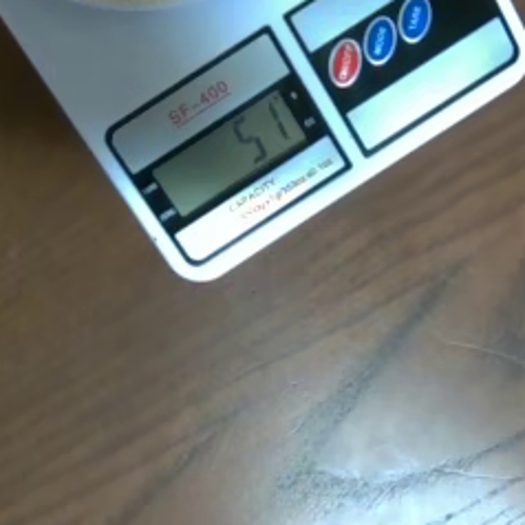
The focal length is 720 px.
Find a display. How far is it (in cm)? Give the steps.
Pixel: (248, 142)
Edges: (169, 196), (292, 114)
Span in the image = sqrt((292 - 169)**2 + (196 - 114)**2) = 148 px
Real span ~ 5.1 cm
Depth = focal length * real span / span in the image = 720 * 5.1 / 148 = 24.8 cm
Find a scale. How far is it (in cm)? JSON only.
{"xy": [248, 95], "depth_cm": 24.4}
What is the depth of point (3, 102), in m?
0.257
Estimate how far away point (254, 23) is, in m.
0.239
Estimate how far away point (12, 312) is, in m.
0.266
